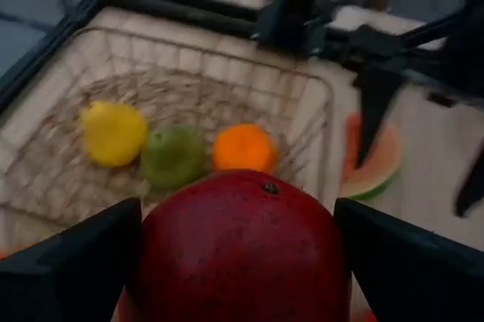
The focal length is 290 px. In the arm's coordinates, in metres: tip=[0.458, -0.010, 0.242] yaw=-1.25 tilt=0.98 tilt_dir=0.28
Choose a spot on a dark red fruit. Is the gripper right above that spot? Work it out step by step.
Dark red fruit: at (240, 241)
Spot straight below the gripper: (242, 214)
Error right in the picture ≈ -0.006 m
Error up in the picture ≈ -0.020 m
Picture right, in the arm's axes = (cos(yaw), sin(yaw)) = (cos(-1.25), sin(-1.25)) = (0.315, -0.949)
Picture up, in the arm's axes = (-sin(yaw), cos(yaw)) = (0.949, 0.315)
Move = error right × picture right + error up × picture up = -0.006 × (0.315, -0.949) + (-0.020) × (0.949, 0.315) = (-0.021, -0.001) m
New position = tip + move = (0.458, -0.010) + (-0.021, -0.001) = (0.437, -0.011) m
Distance to move = √((-0.021)² + (-0.001)²) = 0.021 m
Lined up (within 0.02 m)? 0.021 ≥ 0.02, so no
